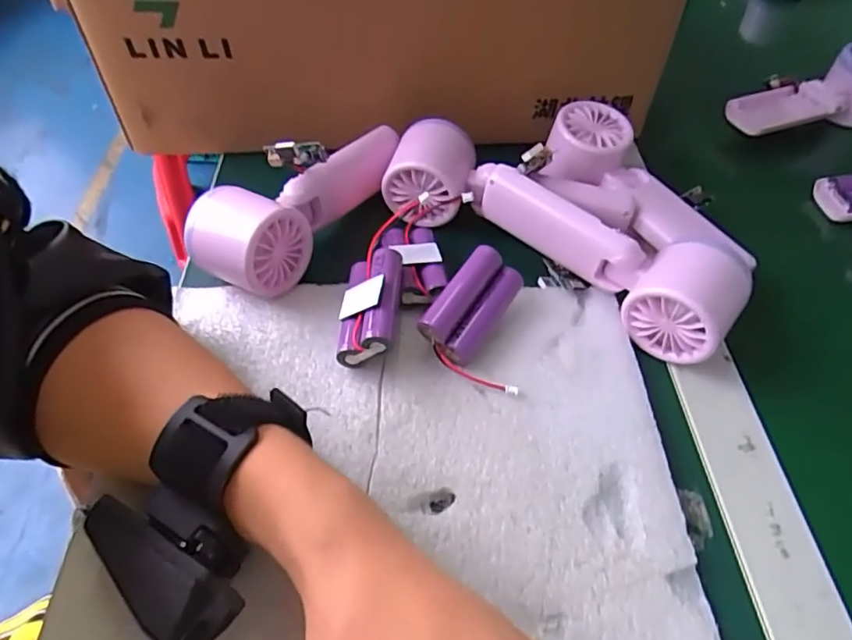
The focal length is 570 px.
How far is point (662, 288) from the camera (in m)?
0.33
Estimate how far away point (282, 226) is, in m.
0.35
